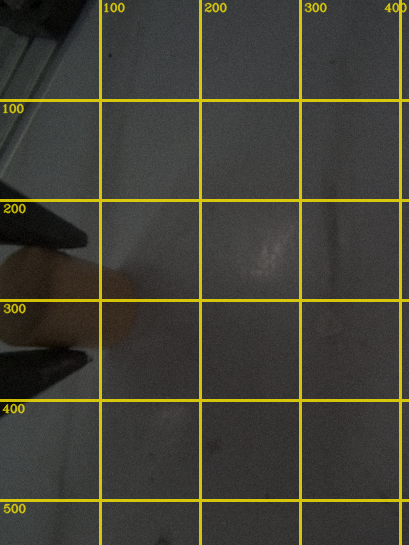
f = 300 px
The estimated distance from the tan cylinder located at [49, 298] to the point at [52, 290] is 0.1 inches.
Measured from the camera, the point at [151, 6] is 5.7 inches away.
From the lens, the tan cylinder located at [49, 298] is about 3.3 inches away.
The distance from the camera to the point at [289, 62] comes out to 4.0 inches.
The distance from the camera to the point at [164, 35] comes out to 5.3 inches.
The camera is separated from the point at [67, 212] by 5.5 inches.
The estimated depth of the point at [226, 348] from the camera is 3.4 inches.
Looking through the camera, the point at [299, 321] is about 3.1 inches away.
